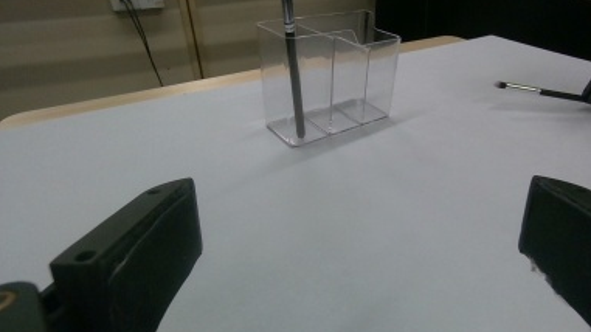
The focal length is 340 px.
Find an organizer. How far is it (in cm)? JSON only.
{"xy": [346, 53], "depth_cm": 29.4}
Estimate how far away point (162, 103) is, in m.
0.388
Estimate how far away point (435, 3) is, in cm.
142.8
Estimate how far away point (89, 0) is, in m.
1.121
